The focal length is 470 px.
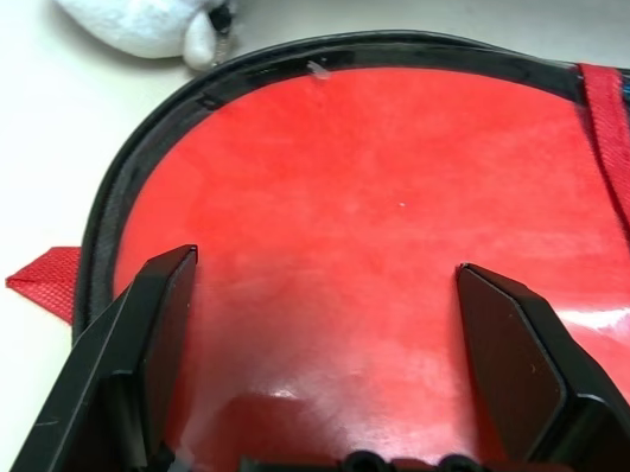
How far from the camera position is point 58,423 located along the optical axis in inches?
2.60

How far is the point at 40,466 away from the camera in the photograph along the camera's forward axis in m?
0.060

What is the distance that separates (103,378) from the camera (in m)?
0.074

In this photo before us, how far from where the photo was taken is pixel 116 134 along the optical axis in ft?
0.654

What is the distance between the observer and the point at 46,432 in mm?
64

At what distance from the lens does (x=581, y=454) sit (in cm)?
8.3
